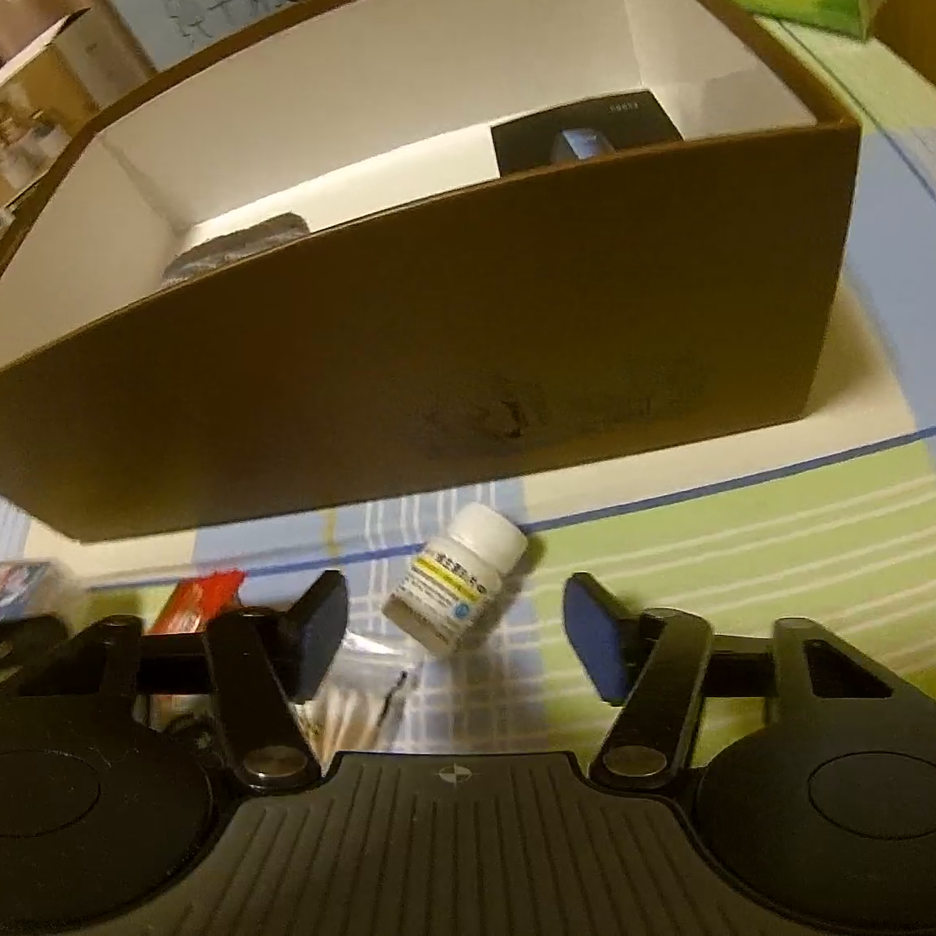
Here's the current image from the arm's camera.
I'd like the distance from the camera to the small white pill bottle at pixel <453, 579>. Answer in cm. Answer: 18 cm
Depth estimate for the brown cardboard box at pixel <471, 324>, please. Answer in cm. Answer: 15 cm
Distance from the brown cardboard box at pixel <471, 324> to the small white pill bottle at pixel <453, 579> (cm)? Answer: 8 cm
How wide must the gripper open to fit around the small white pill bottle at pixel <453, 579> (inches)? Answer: 1 in
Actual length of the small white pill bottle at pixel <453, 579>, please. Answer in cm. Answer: 5 cm
